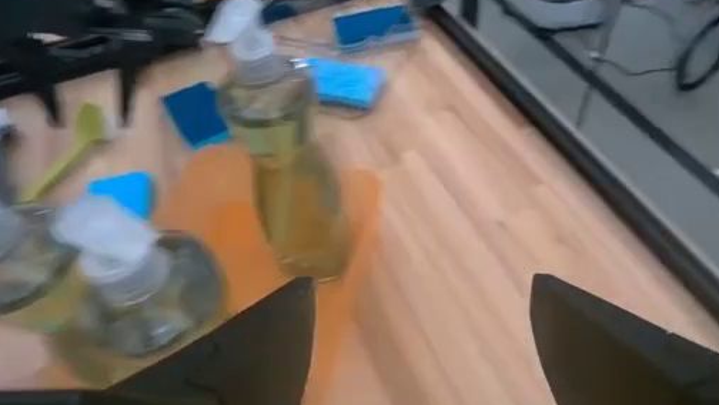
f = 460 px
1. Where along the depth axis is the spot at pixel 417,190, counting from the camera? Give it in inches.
19in
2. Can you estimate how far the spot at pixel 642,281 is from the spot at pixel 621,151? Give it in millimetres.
1378mm
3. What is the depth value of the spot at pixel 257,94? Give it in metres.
0.27m
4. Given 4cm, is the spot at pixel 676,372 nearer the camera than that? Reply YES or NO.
NO
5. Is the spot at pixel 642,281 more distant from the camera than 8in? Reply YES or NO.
YES
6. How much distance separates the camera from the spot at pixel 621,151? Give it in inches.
62in
